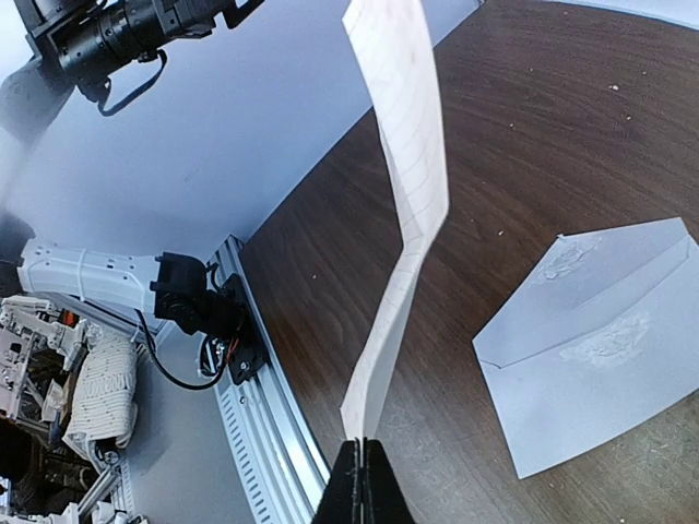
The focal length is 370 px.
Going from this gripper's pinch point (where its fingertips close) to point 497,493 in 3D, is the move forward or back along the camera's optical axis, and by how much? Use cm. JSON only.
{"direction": "forward", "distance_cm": 14.5}

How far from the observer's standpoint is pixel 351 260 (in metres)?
0.46

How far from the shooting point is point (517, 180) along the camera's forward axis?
14.30 inches

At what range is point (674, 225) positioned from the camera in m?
0.24

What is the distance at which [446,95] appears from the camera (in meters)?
0.50

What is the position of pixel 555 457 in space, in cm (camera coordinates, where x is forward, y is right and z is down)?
(22.4, 15.1, 14.9)

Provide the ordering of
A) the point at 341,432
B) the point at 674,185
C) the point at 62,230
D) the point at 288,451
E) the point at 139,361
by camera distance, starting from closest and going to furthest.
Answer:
the point at 674,185 < the point at 341,432 < the point at 288,451 < the point at 62,230 < the point at 139,361

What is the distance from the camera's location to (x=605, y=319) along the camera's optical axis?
248 mm

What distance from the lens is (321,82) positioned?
582 millimetres

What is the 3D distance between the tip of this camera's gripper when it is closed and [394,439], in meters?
0.25

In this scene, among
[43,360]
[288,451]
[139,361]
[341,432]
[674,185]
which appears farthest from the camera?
[43,360]

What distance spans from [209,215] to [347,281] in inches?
13.70

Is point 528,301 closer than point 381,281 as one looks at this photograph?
Yes

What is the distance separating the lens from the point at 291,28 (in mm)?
515

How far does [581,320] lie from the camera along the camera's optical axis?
10.24 inches

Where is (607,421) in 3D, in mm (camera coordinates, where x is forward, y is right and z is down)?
(212, 187, 120)

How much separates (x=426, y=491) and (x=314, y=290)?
283 mm

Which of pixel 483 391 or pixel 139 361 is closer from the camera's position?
pixel 483 391

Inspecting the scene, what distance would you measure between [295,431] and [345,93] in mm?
537

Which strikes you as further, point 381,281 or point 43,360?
point 43,360

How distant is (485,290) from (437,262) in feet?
0.22

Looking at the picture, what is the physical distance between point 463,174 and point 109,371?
28.93 inches

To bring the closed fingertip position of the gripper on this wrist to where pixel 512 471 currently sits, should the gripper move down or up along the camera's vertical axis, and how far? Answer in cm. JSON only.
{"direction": "down", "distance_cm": 11.1}

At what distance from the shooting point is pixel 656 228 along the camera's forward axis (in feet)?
0.81

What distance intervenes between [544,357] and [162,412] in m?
0.61

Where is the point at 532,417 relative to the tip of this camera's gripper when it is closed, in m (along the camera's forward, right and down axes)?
(0.158, 0.137, 0.069)

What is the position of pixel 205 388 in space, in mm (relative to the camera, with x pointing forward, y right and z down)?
(508, -225, 194)
